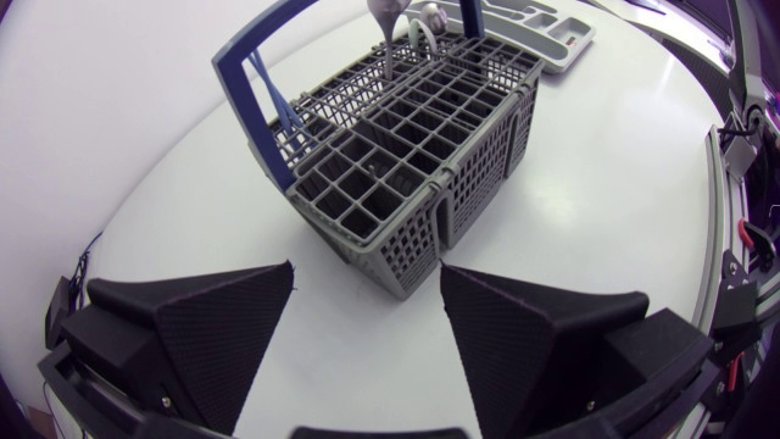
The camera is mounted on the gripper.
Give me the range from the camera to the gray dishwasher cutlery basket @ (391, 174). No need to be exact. The gray dishwasher cutlery basket @ (391, 174) appears at a camera distance of 15 cm.
